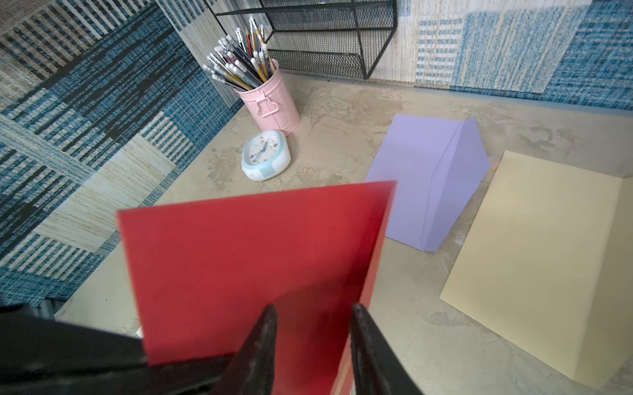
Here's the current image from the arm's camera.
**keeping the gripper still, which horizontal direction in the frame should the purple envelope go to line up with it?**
Left.

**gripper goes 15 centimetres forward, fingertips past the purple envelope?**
No.

